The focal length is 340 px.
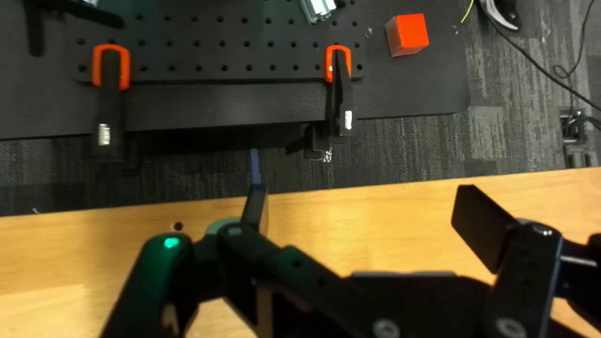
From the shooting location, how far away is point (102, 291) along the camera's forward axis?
1.123 ft

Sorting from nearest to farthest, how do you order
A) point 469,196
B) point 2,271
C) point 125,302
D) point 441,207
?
point 125,302
point 469,196
point 2,271
point 441,207

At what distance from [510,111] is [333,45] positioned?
1360 mm

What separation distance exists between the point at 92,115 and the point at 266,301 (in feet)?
1.113

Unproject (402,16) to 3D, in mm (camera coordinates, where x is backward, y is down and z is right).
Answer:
(-423, -189, 123)

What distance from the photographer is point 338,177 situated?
124.6cm

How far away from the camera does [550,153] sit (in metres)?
1.493

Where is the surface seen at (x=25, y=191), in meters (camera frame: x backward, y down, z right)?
(-1.020, 0.063, -0.818)

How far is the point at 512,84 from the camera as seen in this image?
1.486 metres

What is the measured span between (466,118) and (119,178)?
131.3 cm

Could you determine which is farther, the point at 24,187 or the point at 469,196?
the point at 24,187

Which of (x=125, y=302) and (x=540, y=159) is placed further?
(x=540, y=159)

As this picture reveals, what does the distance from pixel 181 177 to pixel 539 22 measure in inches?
65.89

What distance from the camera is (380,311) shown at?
73mm

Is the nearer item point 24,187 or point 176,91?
point 176,91

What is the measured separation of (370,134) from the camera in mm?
1296

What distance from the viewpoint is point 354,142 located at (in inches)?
50.26

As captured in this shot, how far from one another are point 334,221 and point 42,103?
325 mm

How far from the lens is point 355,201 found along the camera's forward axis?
410 mm

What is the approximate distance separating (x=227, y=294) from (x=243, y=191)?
105.3cm

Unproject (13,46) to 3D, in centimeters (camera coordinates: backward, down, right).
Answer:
(-33.9, -12.2, -28.4)

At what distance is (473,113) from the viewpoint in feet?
4.667

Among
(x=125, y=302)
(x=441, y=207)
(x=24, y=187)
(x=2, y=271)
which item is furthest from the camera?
(x=24, y=187)
